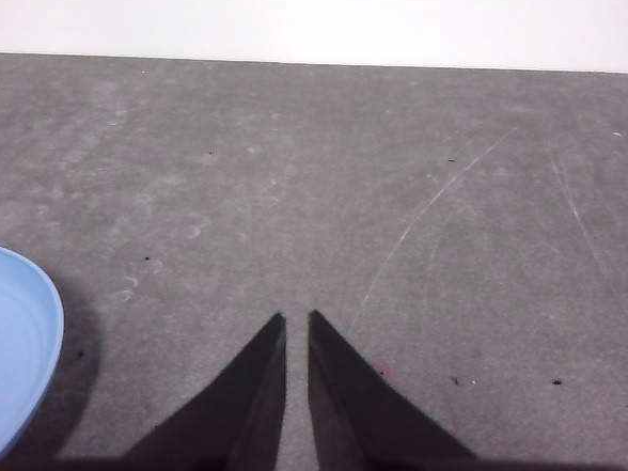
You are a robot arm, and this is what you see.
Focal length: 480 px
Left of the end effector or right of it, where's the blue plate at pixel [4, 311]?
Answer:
Left, that's it.
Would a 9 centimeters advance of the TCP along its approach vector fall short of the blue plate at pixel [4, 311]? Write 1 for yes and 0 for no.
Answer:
1
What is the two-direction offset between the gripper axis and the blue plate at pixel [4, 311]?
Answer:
Shift 16.3 centimeters left and 7.7 centimeters down.
